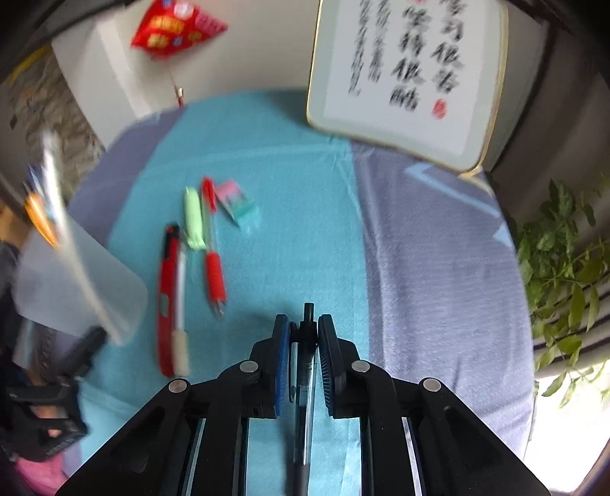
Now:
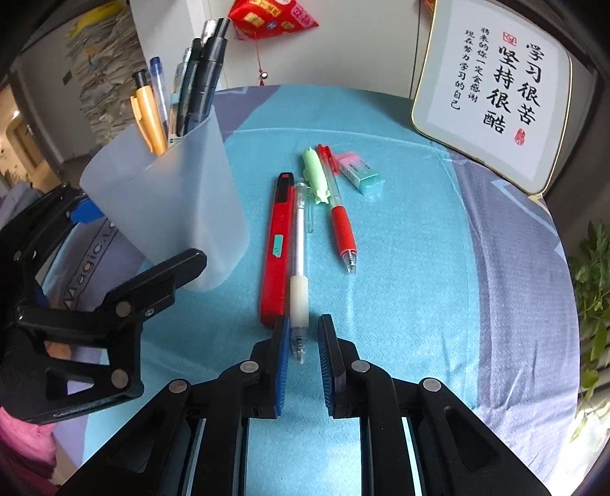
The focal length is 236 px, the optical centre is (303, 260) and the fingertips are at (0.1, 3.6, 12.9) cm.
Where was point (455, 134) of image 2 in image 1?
[359, 122]
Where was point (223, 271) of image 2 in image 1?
[128, 330]
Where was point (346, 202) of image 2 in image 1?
[222, 244]
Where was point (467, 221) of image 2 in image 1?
[361, 232]
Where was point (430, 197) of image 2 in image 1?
[316, 212]
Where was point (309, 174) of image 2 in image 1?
[186, 220]
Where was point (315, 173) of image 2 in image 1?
[190, 219]
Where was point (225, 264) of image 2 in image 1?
[129, 324]
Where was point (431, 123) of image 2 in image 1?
[329, 116]
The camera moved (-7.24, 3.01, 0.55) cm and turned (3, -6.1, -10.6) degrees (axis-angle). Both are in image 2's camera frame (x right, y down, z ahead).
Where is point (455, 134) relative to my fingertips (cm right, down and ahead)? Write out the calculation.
Match in image 1: (359, 122)
Lens distortion: too large to triangulate
Depth by eye ≈ 19.7 cm
Right of the camera ≈ 17.3 cm
Down from the camera ≈ -14.3 cm
Offset = (right, down, depth) - fingertips = (17.3, -14.3, 19.7) - (0.1, 3.6, 12.9) = (17.2, -17.9, 6.8) cm
Would the fingertips close on that exact spot? no
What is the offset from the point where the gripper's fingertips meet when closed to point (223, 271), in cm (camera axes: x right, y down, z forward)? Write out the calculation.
Match in image 1: (128, 330)
Lens distortion: too large to triangulate
Depth by eye ≈ 14.0 cm
Right of the camera ≈ -4.9 cm
Down from the camera ≈ 0.7 cm
Offset = (right, down, depth) - fingertips = (-4.9, 0.7, 14.0) - (0.1, 3.6, 12.9) = (-5.0, -2.9, 1.1) cm
Would the fingertips close on that exact spot? no
